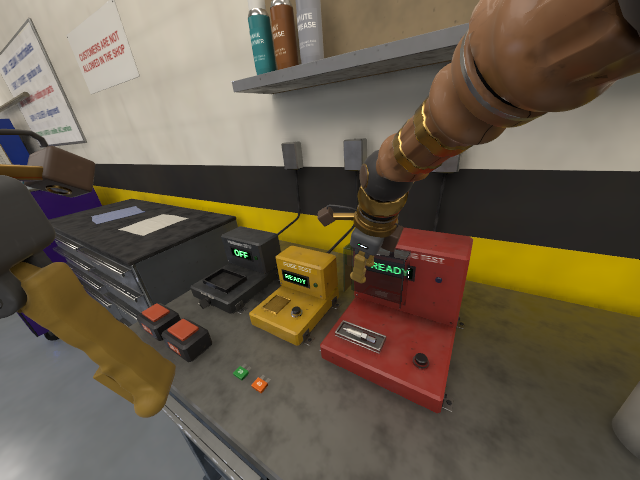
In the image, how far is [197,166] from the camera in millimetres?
1369

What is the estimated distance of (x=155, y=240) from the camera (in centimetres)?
109.8

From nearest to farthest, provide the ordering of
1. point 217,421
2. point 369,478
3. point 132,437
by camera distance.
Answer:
point 369,478 → point 217,421 → point 132,437

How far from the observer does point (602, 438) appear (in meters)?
0.408

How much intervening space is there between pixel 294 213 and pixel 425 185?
568 millimetres

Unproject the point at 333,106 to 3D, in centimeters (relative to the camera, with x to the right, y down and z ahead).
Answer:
(4.5, -44.8, 83.2)

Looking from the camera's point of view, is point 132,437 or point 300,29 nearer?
point 300,29

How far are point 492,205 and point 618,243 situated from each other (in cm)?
27.5

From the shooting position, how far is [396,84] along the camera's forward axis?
0.709 metres

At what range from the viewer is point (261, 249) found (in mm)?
815

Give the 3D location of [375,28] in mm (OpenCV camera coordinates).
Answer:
(149, -568, 666)

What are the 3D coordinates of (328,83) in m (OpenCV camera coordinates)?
(0.028, -0.507, 0.802)

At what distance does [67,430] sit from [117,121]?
1840 millimetres

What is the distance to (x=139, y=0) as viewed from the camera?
1.102 metres

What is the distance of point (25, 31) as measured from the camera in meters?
1.780

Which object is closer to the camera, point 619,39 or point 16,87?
point 619,39

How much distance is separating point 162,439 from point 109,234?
3.518ft

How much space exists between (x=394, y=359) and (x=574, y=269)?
0.572 meters

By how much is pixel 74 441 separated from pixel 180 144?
166.1cm

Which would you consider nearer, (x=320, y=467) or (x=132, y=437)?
(x=320, y=467)

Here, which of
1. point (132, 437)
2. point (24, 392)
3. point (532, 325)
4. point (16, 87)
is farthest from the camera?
point (16, 87)

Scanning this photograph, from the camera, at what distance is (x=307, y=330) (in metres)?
0.641

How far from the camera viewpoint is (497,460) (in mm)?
395
